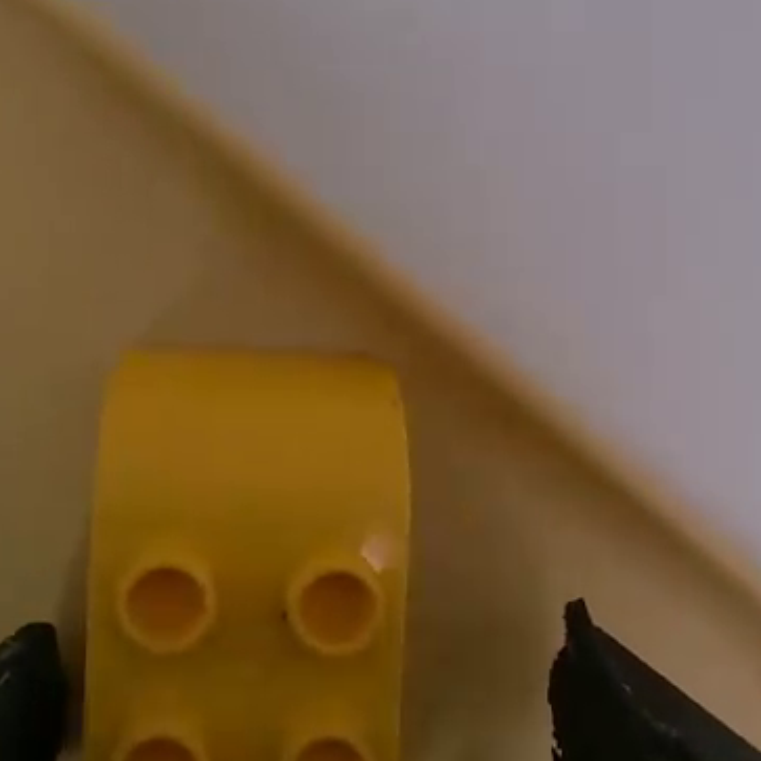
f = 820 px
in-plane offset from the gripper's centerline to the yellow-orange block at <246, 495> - 0.2 in left / 1.0 in up
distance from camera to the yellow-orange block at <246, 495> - 3.2 in
